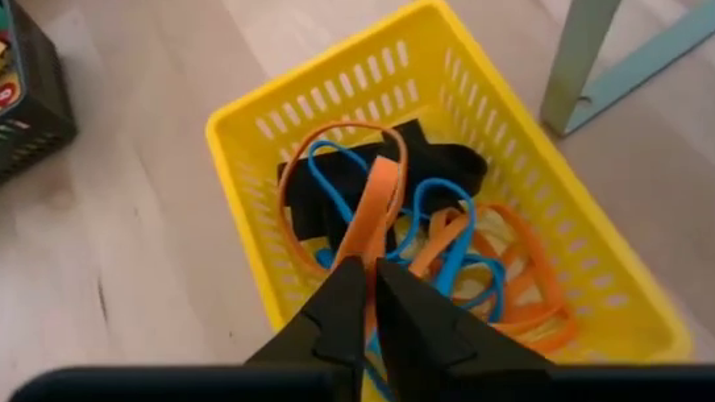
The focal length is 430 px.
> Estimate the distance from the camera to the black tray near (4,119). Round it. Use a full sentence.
Along the camera's viewing axis, the black tray near (4,119) is 23 cm out.
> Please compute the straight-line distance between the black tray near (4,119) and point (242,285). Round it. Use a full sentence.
Taking depth into account, the black tray near (4,119) and point (242,285) are 17 cm apart.
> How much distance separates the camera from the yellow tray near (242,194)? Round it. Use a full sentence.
Seen from the camera, the yellow tray near (242,194) lies at a depth of 17 cm.
